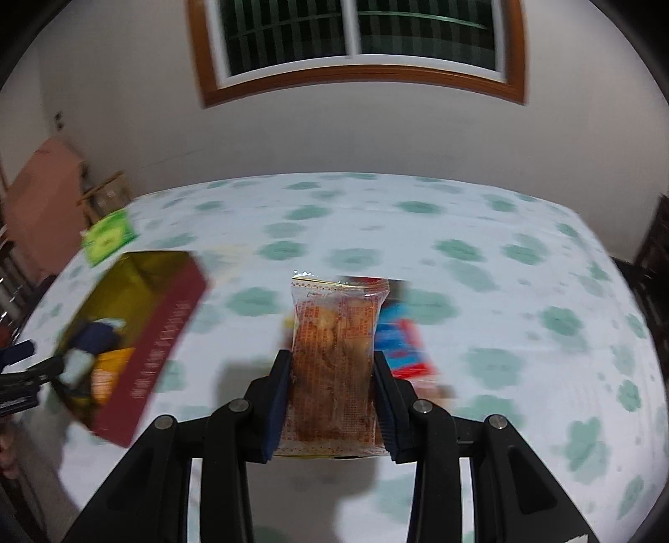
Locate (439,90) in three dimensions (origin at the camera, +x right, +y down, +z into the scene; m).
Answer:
(0.457, -0.830, 0.759)

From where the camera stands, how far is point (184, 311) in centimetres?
25.8

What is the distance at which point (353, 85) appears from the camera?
83.1 centimetres

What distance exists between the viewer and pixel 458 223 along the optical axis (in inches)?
13.88

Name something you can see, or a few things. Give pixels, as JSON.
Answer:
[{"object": "clear cracker packet", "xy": [335, 355]}]

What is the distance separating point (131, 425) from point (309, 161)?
1.215 m

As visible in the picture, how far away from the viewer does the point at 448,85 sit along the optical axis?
73.1 centimetres

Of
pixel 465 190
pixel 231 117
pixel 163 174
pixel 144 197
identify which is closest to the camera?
pixel 465 190

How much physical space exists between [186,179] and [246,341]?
1.499 meters

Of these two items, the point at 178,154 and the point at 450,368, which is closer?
the point at 450,368

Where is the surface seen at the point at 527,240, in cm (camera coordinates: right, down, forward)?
(31.5, -7.7, 31.4)

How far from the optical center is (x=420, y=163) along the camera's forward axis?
1.016 meters

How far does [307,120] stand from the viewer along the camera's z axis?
979 mm

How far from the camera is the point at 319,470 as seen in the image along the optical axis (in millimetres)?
155

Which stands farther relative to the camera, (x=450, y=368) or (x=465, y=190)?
(x=465, y=190)

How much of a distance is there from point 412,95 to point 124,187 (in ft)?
6.077

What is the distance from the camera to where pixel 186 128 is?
1061 millimetres

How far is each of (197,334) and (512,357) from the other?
327mm
